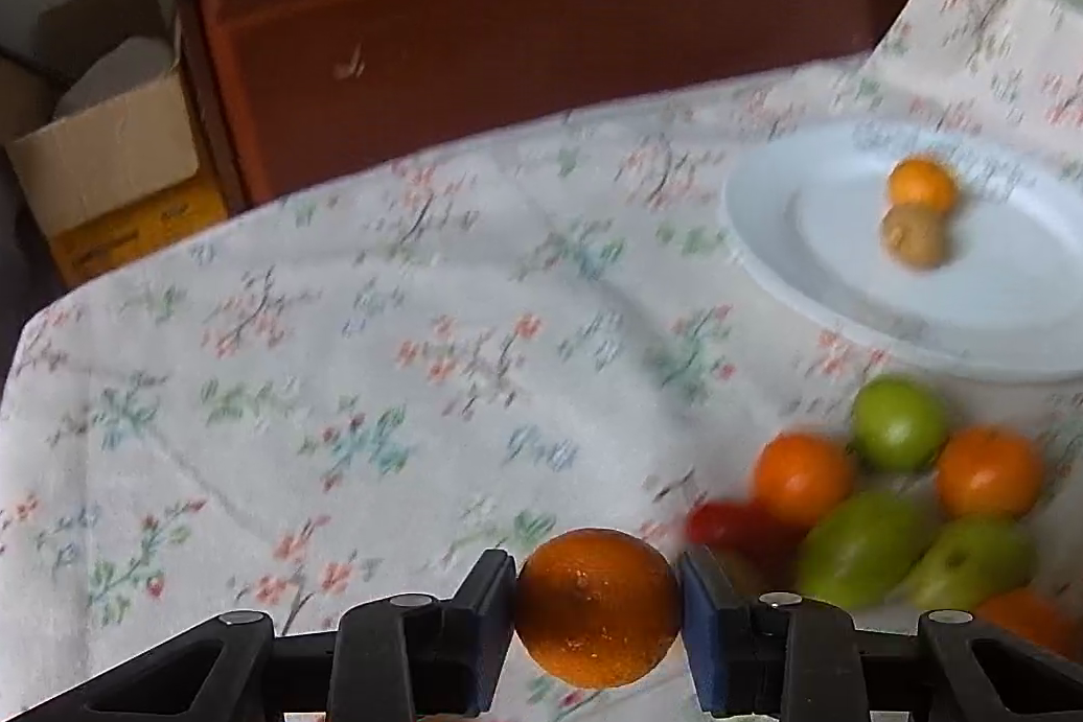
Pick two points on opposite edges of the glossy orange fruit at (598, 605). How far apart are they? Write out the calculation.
Actual size: about 3.0 cm
Edges: (598, 529), (598, 690)
Size in pixels = 690 - 529 = 161 px
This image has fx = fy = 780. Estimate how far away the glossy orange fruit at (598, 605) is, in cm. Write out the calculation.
Distance = focal length * actual size / size in pixels = 780 * 3.0 / 161 = 14.5 cm
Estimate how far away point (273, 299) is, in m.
0.320
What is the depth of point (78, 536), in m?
0.220
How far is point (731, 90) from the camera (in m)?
0.444
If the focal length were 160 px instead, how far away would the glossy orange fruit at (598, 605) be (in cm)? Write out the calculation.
Distance = focal length * actual size / size in pixels = 160 * 3.0 / 161 = 3.0 cm
